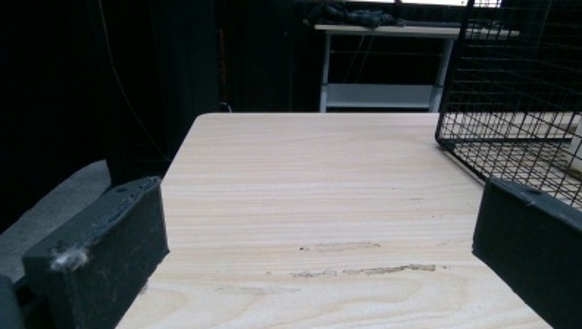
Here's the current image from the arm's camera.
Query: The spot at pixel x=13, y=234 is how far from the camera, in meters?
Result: 1.194 meters.
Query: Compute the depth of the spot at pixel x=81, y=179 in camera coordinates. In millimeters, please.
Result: 1567 millimeters.
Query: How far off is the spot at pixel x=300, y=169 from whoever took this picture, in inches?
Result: 13.0 inches.
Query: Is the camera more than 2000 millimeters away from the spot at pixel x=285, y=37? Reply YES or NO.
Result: NO.
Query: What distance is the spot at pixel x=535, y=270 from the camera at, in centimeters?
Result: 6.7 centimeters.
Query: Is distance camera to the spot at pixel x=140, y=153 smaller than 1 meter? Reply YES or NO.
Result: NO.
